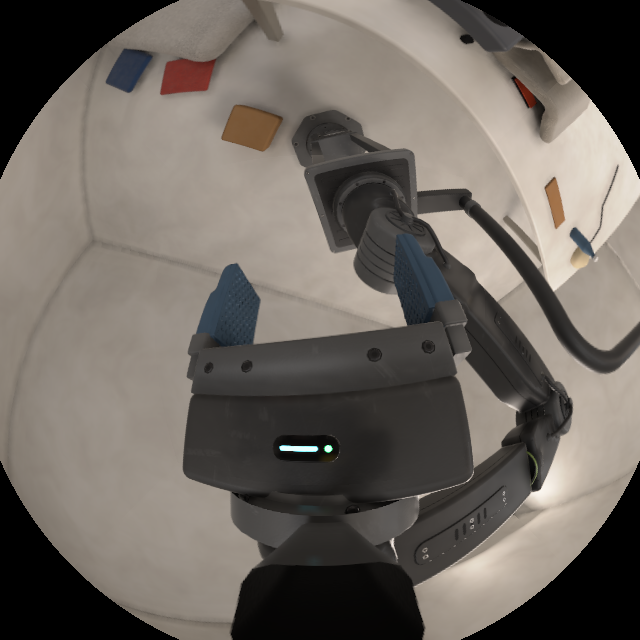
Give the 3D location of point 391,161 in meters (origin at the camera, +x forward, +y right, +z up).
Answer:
(0.261, 0.116, 0.257)

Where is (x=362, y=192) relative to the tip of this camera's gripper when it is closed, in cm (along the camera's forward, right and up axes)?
(13.7, 6.3, 15.5)

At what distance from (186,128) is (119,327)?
129.3 cm

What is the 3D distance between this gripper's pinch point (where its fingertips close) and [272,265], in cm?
155.0

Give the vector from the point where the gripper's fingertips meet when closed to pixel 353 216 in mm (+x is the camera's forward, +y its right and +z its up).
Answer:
(159, 51, 123)

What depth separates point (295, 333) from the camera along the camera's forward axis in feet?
5.494

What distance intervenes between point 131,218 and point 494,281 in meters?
3.470

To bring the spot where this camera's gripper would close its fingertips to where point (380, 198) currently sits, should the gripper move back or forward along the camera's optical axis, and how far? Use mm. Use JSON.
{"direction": "forward", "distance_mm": 115}

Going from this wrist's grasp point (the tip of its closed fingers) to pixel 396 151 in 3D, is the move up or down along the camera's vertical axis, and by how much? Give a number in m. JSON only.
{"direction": "up", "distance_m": 0.239}

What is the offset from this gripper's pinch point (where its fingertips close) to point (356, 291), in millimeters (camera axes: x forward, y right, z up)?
(1749, 331, 227)

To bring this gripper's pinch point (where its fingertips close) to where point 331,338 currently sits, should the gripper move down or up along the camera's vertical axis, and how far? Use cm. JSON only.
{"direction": "down", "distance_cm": 3.7}

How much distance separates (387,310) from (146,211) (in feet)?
7.735

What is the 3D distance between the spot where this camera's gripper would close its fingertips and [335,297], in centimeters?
182.1

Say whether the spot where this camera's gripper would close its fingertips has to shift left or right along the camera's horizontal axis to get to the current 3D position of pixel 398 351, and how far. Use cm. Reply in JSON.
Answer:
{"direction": "right", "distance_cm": 2.5}

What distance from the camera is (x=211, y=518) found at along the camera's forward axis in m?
0.679

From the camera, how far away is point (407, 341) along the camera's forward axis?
6.3 cm

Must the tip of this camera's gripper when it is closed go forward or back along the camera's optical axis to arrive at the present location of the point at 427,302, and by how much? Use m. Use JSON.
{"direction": "back", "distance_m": 0.050}

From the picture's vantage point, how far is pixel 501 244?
240 mm

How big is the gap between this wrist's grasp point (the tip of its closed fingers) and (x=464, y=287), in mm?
171

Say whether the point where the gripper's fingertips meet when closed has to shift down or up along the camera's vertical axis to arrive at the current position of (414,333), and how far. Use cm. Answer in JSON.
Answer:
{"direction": "down", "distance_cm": 3.6}
